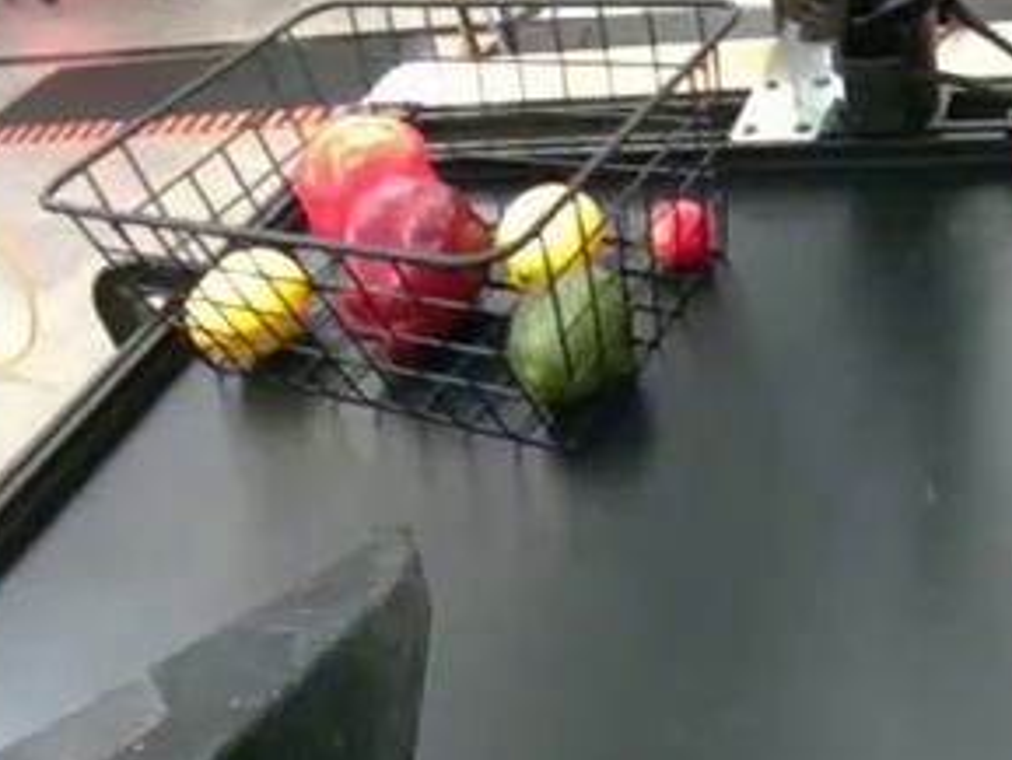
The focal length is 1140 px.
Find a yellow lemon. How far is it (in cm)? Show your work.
Location: (250, 295)
Opposite edges: (211, 271), (281, 340)
Apparent size = √((281 − 211)² + (340 − 271)²) = 98 px
Real size ≈ 5.3 cm
Distance from the camera = focal length × real size ÷ apparent size = 1140 × 5.3 ÷ 98 = 61.7 cm
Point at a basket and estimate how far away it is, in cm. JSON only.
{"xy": [555, 89], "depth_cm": 75.7}
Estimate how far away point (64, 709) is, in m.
0.445
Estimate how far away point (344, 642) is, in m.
0.081
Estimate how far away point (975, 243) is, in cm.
55.1
